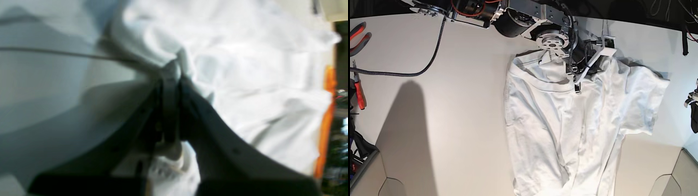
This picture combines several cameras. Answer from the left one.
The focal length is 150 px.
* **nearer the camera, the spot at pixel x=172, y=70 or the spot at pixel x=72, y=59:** The spot at pixel x=72, y=59.
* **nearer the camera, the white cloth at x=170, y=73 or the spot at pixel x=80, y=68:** The spot at pixel x=80, y=68.
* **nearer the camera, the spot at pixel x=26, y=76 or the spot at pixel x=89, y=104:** The spot at pixel x=26, y=76.
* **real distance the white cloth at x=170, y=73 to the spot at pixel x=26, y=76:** 8 cm.
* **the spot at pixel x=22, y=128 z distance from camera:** 8 cm.
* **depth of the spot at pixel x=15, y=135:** 8 cm.
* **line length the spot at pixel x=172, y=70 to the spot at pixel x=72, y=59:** 6 cm.
